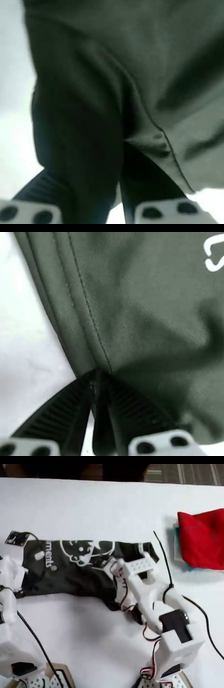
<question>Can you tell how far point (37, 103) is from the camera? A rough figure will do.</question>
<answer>12 cm</answer>
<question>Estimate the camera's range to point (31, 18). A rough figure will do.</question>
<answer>10 cm</answer>
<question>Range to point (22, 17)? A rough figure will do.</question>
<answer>10 cm</answer>
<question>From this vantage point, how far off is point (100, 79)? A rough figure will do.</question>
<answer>11 cm</answer>
